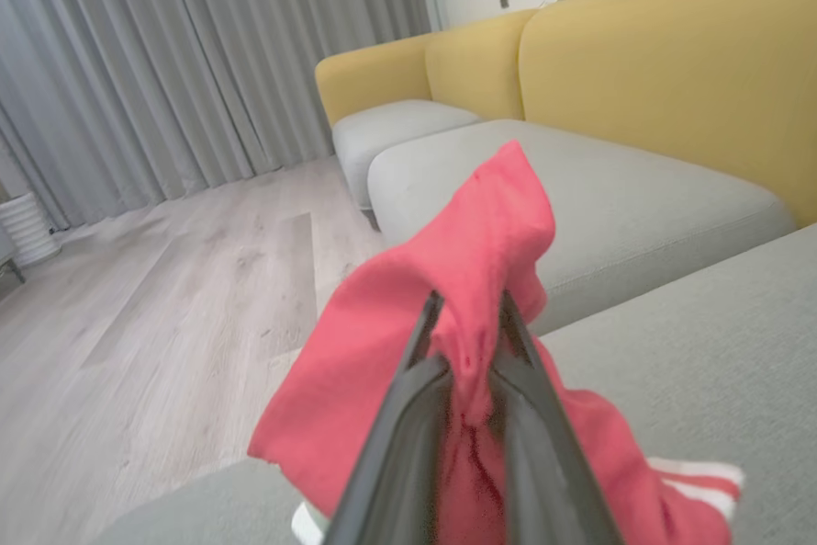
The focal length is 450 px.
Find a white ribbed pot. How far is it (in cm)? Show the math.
Position in the image: (20, 213)
Edge pixels: (14, 199), (40, 260)
Size in the image = √((40 - 14)² + (260 - 199)²) = 66 px
True size ≈ 34.4 cm
Depth = focal length · true size / size in the image = 450 · 34.4 / 66 = 234.5 cm
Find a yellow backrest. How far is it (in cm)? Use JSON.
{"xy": [779, 63], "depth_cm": 68.4}
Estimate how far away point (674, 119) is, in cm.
92.1
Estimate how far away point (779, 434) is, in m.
0.28
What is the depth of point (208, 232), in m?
2.25
